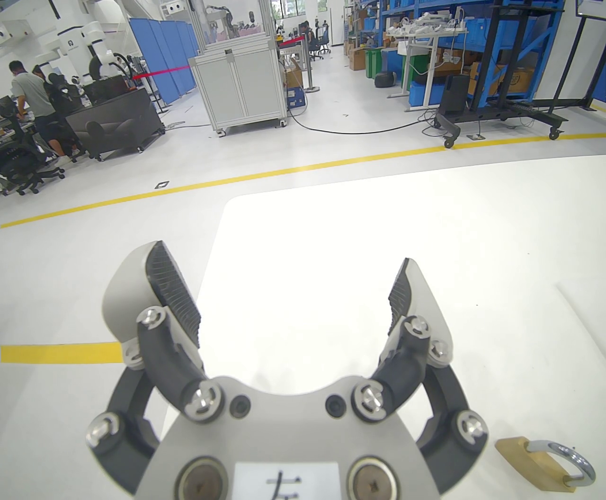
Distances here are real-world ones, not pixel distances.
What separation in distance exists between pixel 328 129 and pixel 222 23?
1.64 meters

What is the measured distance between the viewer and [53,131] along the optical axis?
353.8 centimetres

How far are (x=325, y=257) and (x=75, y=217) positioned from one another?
308.5cm

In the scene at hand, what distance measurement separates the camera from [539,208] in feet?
1.06

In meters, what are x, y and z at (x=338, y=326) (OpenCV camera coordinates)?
(0.050, 0.086, 0.256)

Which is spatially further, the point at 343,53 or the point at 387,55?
the point at 343,53

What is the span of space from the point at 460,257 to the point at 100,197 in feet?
10.95

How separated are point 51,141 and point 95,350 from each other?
185.98 inches

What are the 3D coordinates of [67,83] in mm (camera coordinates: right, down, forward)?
(-3392, -2492, 3003)

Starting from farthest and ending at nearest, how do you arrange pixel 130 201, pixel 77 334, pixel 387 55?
pixel 387 55 → pixel 130 201 → pixel 77 334

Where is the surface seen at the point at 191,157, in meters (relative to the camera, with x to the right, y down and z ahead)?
(-1.274, -1.147, 2.753)

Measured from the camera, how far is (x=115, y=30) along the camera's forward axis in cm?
491.3

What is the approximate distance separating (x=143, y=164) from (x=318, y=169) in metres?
2.45

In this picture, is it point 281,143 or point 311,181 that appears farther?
point 281,143

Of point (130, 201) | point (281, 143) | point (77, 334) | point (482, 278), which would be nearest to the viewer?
point (482, 278)

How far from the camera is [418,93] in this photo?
2705mm

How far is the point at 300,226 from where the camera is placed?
0.38 meters

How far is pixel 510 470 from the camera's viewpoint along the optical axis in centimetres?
15.0

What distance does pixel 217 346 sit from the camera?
0.857 feet

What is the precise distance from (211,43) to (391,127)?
7.347 feet

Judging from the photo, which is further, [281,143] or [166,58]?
[166,58]

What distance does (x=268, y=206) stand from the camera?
0.43m

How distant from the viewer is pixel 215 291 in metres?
0.32
